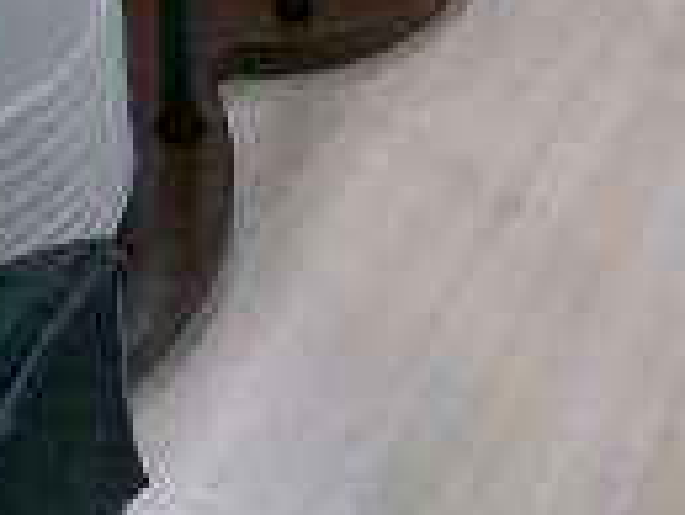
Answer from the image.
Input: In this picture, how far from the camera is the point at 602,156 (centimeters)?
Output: Somewhere near 23.1 cm.
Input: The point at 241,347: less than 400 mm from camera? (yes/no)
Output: yes
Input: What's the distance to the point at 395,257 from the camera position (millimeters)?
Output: About 213 mm from the camera.
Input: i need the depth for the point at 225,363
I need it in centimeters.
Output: I'd estimate 19.8 cm.
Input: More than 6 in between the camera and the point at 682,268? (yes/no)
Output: yes
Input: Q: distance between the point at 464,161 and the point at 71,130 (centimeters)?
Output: It's about 8.7 cm.
